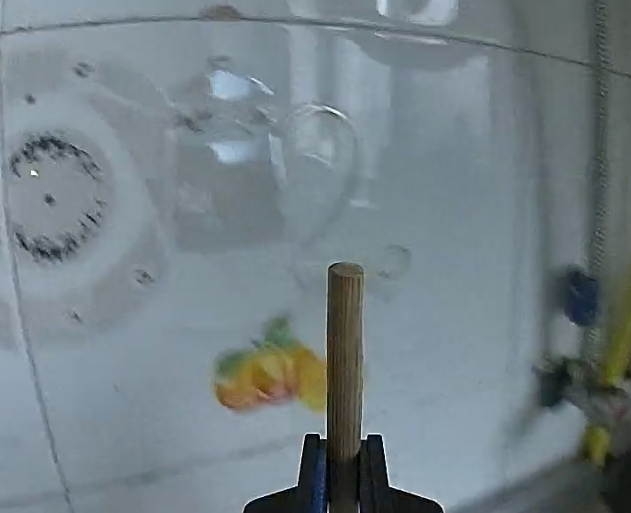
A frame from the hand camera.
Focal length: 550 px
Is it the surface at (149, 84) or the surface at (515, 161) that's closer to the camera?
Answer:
the surface at (149, 84)
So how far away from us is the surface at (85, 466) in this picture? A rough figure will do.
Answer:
27 cm
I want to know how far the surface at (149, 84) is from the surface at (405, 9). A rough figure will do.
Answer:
16 cm
